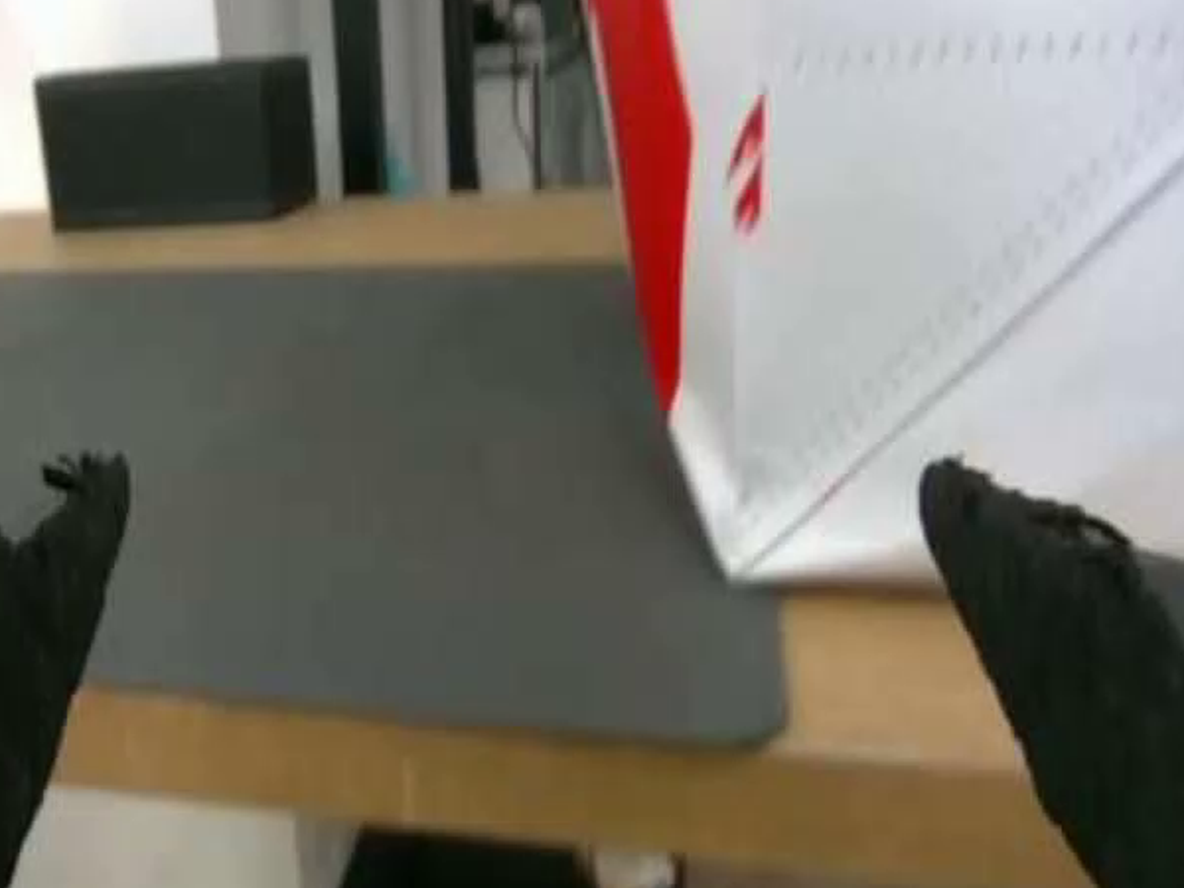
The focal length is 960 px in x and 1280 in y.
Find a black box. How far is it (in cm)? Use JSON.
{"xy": [160, 141], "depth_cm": 77.7}
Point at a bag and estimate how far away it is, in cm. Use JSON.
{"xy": [1001, 72], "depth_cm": 20.7}
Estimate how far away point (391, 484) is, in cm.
34.4
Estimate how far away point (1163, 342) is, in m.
0.210
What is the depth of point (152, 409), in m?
0.423
